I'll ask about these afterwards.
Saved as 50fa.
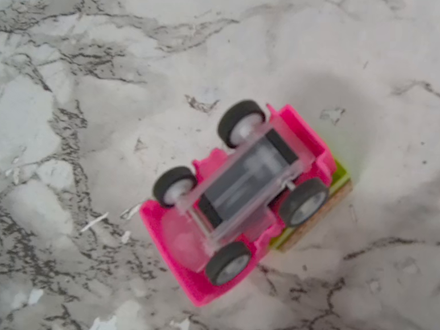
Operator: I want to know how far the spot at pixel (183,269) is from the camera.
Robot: Depth: 98 millimeters.
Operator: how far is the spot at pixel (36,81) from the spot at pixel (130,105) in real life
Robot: I get 48 millimeters.
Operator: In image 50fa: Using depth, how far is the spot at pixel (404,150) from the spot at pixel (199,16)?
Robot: Around 90 millimeters, point to point.
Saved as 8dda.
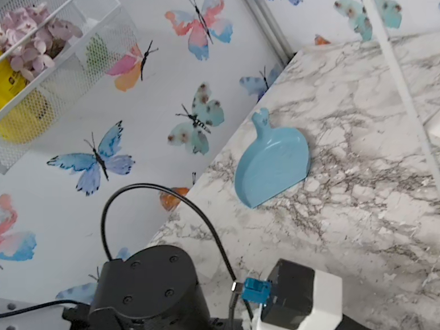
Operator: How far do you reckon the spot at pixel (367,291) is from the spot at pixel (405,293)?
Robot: Somewhere around 43 millimeters.
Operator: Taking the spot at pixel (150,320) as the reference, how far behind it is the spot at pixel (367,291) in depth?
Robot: About 144 millimeters.
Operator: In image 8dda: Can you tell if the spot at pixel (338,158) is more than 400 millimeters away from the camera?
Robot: Yep.
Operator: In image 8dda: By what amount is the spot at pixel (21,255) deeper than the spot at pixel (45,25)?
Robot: The spot at pixel (21,255) is farther by 198 millimeters.
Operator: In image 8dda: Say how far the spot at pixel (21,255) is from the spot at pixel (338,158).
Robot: Roughly 558 millimeters.
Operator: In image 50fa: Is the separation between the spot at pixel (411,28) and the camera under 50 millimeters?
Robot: Nope.
